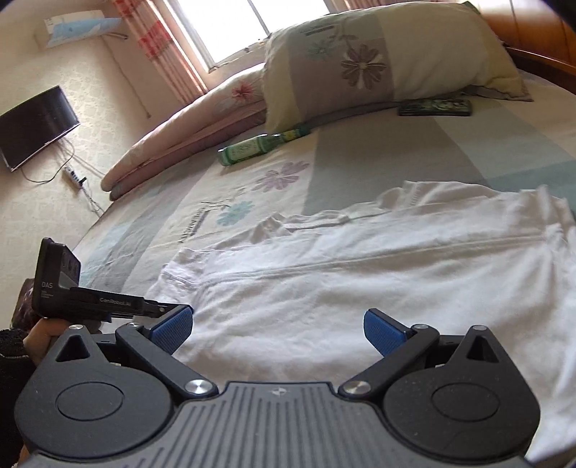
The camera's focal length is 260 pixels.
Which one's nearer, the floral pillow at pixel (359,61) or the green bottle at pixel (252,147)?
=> The floral pillow
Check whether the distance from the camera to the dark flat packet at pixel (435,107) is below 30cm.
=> No
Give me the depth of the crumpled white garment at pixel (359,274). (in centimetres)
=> 22.5cm
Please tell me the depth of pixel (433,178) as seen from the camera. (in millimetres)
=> 284mm
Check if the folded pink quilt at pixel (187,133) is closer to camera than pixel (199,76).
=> Yes
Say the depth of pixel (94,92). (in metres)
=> 1.710m
